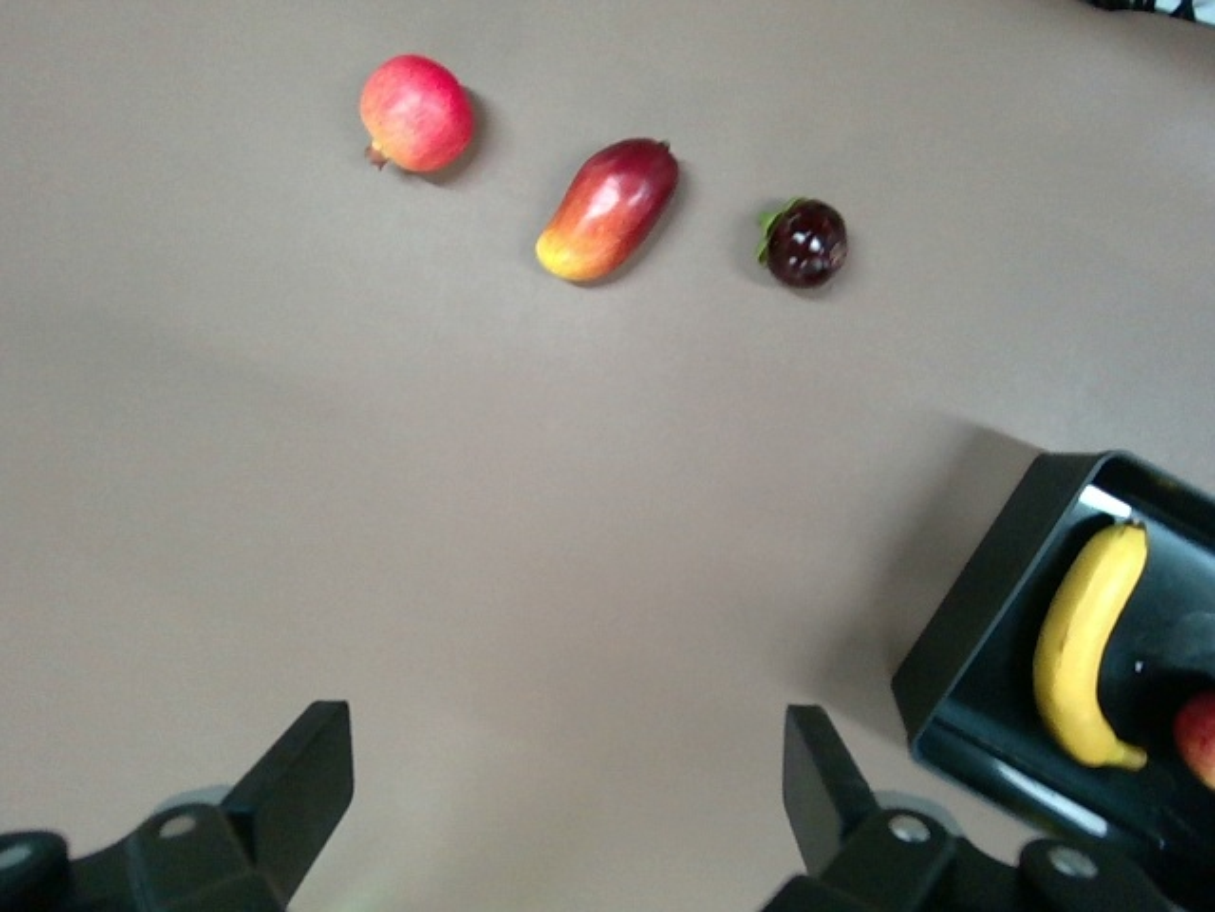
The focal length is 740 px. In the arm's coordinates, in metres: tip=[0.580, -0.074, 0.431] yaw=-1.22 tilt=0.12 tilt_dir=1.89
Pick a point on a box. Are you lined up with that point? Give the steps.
Box: pixel (988, 612)
Where the gripper would land: (668, 494)
Gap right in the picture ≈ 0.219 m
Gap up in the picture ≈ -0.071 m
Picture right, in the arm's axes = (cos(yaw), sin(yaw)) = (cos(-1.22), sin(-1.22)) = (0.344, -0.939)
Picture up, in the arm's axes = (-sin(yaw), cos(yaw)) = (0.939, 0.344)
Move = gap right × picture right + gap up × picture up = 0.219 × (0.344, -0.939) + (-0.071) × (0.939, 0.344) = (0.009, -0.230) m
Target = tip + move = (0.580, -0.074) + (0.009, -0.230) = (0.589, -0.304) m
Distance to move = √(0.009² + (-0.230)²) = 0.230 m
Lined up (within 0.02 m)? 0.230 ≥ 0.02, so no
